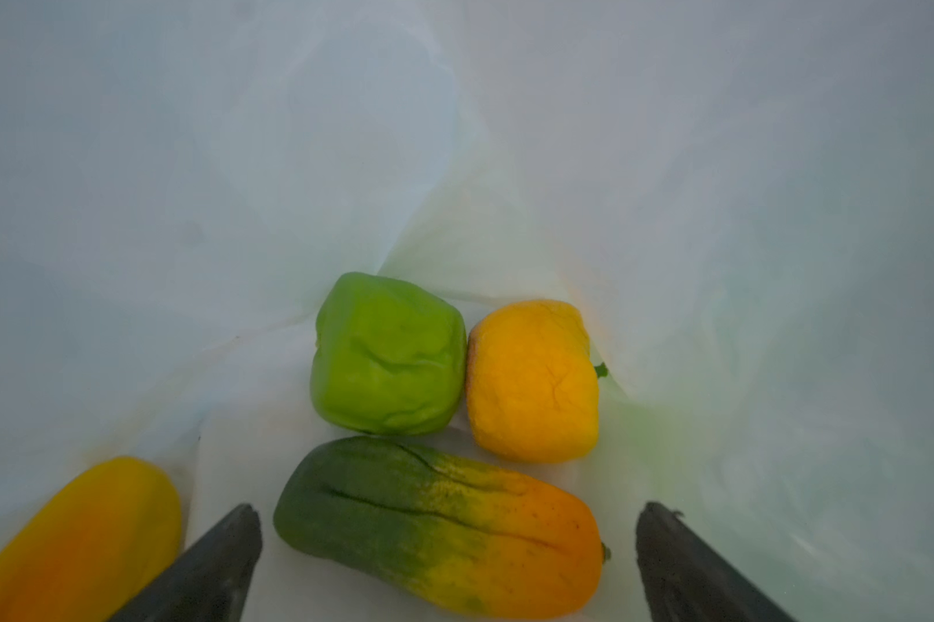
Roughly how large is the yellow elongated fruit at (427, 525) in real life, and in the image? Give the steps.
Physical size: about 11.8 cm
Endpoints: (285, 487), (601, 573)
Apparent size = sqrt((601 - 285)^2 + (573 - 487)^2) = 327 px
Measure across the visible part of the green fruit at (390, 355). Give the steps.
Physical size: about 6.4 cm
Endpoints: (317, 348), (464, 362)
Apparent size = sqrt((464 - 317)^2 + (362 - 348)^2) = 148 px
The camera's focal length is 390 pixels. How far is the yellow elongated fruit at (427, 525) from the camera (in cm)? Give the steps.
Depth = focal length * physical size / apparent size = 390 * 11.8 / 327 = 14.1 cm
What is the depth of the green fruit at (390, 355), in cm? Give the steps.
Depth = focal length * physical size / apparent size = 390 * 6.4 / 148 = 16.9 cm
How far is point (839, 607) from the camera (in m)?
0.156
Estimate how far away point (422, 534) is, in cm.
13.1
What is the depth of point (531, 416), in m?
0.156
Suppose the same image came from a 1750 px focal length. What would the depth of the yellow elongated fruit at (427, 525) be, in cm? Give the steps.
Depth = focal length * physical size / apparent size = 1750 * 11.8 / 327 = 63.1 cm
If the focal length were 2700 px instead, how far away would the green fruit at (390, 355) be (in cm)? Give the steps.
Depth = focal length * physical size / apparent size = 2700 * 6.4 / 148 = 116.8 cm
